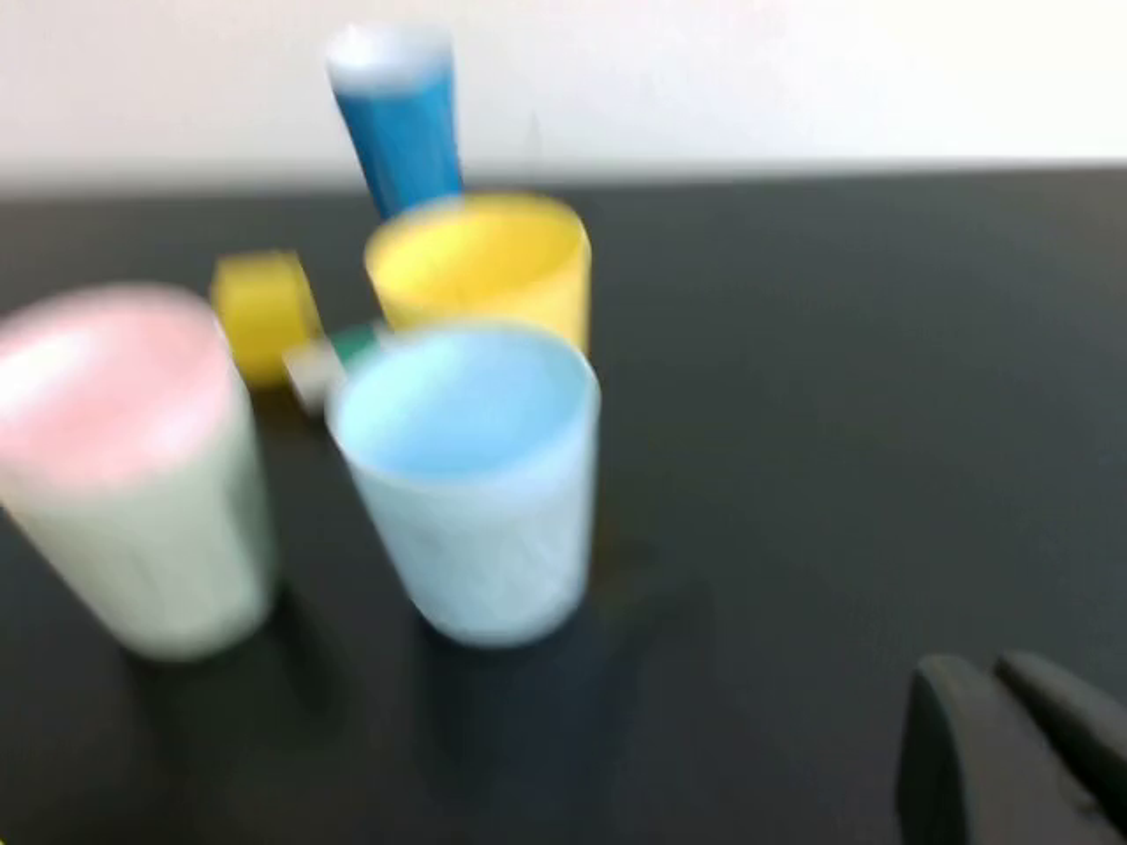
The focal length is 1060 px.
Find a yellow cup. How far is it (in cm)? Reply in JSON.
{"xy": [506, 256], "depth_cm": 38.9}
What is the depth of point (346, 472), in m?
0.380
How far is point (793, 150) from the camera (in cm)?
55.8
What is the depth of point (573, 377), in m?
0.307
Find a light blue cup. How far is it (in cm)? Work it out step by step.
Pixel: (464, 426)
Opposite edges: (428, 331), (565, 619)
Size in the image = sqrt((565 - 428)^2 + (619 - 331)^2) = 319 px
Real size: about 9.6 cm
Depth = focal length * real size / size in the image = 1060 * 9.6 / 319 = 31.9 cm
